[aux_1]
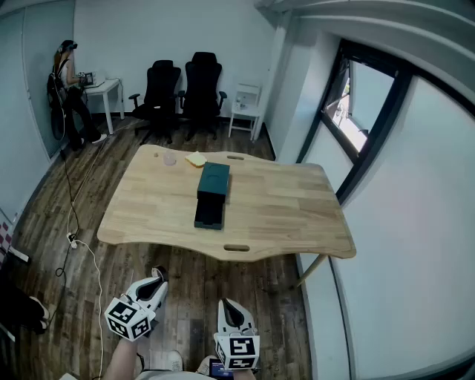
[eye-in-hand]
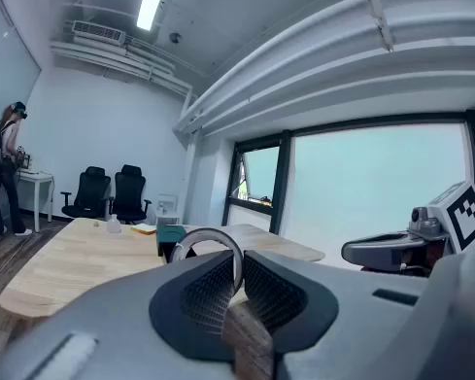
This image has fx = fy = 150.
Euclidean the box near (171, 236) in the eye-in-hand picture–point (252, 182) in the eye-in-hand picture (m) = 1.79
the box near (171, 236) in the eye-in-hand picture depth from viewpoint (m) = 0.66
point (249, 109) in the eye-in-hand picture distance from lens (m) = 1.62
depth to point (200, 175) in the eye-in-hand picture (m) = 2.57
